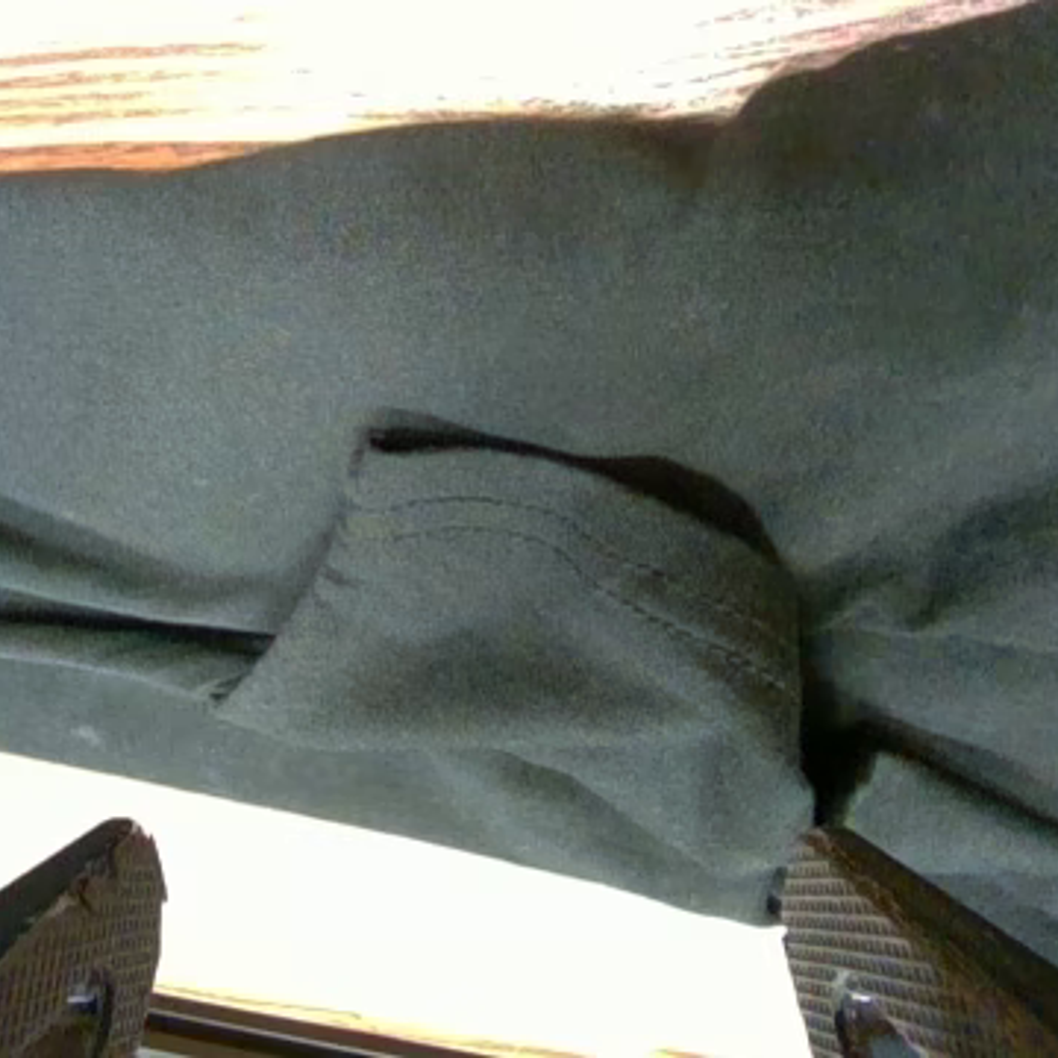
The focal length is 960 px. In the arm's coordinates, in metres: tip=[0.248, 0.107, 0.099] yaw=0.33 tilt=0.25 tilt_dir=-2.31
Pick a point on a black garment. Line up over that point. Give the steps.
Black garment: pixel (906, 527)
Spot straight below the gripper: (577, 478)
Error right in the picture ≈ 0.056 m
Error up in the picture ≈ -0.003 m
Picture right, in the arm's axes = (cos(yaw), sin(yaw)) = (cos(0.33), sin(0.33)) = (0.946, 0.324)
Picture up, in the arm's axes = (-sin(yaw), cos(yaw)) = (-0.324, 0.946)
Move = error right × picture right + error up × picture up = 0.056 × (0.946, 0.324) + (-0.003) × (-0.324, 0.946) = (0.054, 0.015) m
Target = tip + move = (0.248, 0.107) + (0.054, 0.015) = (0.302, 0.122) m
Distance to move = √(0.054² + 0.015²) = 0.056 m
Lined up before moving (within 0.02 m)? 0.056 ≥ 0.02, so no
